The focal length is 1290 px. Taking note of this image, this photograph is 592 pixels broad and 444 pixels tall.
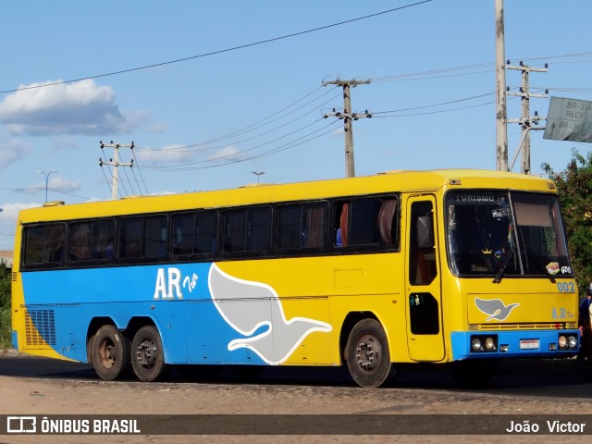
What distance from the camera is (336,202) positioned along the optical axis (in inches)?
829

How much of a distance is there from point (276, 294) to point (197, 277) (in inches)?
82.0

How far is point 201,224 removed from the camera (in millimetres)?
23578

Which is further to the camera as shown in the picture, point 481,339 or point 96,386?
point 96,386

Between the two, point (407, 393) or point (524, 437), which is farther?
point (407, 393)

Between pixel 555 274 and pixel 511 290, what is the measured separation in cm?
96

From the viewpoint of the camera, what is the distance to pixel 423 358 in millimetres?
19219

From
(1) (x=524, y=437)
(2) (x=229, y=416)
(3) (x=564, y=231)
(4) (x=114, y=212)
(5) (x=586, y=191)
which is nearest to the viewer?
(1) (x=524, y=437)

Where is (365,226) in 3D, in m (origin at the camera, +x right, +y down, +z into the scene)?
(1.10, 0.07, 20.41)

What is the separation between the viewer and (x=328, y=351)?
2092 centimetres

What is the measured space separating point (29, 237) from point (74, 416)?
10515mm

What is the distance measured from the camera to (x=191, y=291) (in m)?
23.5

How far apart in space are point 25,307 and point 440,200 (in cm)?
1124

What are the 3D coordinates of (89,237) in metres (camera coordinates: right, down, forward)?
(-4.13, 0.31, 25.86)

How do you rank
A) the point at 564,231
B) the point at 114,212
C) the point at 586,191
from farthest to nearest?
the point at 586,191, the point at 114,212, the point at 564,231

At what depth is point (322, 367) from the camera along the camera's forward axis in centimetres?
2831

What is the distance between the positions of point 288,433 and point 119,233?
1132cm

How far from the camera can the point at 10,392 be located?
2070cm

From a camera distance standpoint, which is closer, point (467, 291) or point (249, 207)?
point (467, 291)

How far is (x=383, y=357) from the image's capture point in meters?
19.9

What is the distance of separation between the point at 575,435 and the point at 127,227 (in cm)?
1334

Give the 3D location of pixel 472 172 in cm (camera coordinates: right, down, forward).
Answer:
(269, -76, 1978)

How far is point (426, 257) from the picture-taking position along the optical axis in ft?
63.4
